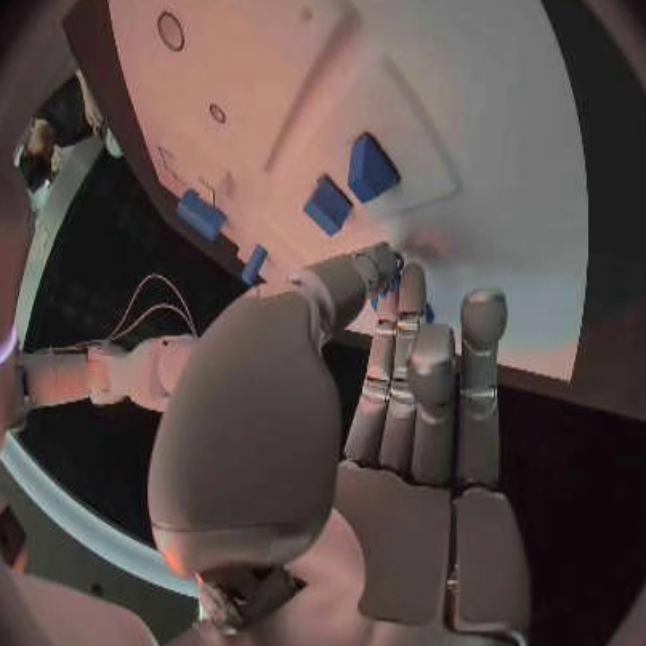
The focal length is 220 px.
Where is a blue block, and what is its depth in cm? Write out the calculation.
Position in the image: (371, 172)
Opposite edges: (353, 151), (384, 192)
Apparent size = √((384 - 353)² + (192 - 151)²) = 51 px
Real size ≈ 1.8 cm
Distance = focal length × real size / apparent size = 220 × 1.8 / 51 = 7.8 cm
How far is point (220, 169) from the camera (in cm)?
14.8
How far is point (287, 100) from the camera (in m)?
0.07
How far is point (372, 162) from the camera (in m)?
0.07
